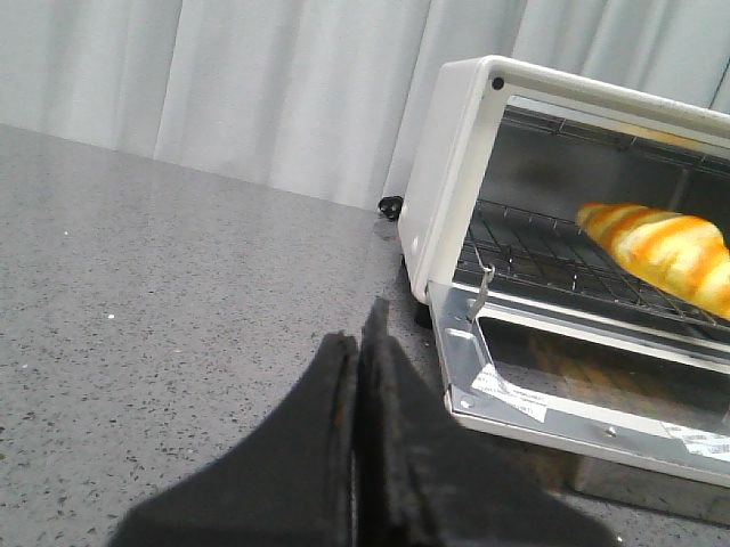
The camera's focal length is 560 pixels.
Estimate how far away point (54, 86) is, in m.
0.733
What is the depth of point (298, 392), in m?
0.094
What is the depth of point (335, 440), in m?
0.079
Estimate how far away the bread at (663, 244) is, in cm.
41.6
